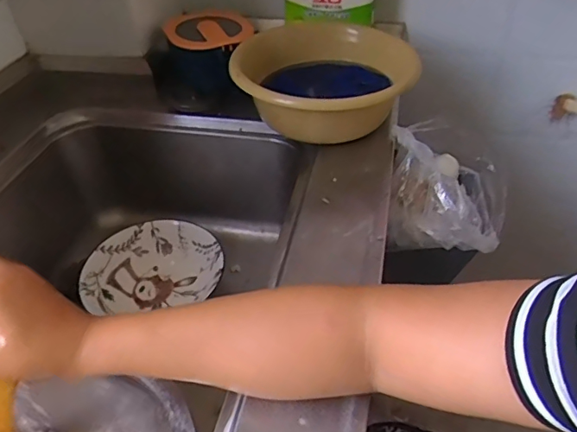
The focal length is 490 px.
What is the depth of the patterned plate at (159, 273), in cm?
72.0
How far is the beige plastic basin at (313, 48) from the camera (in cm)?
70.0
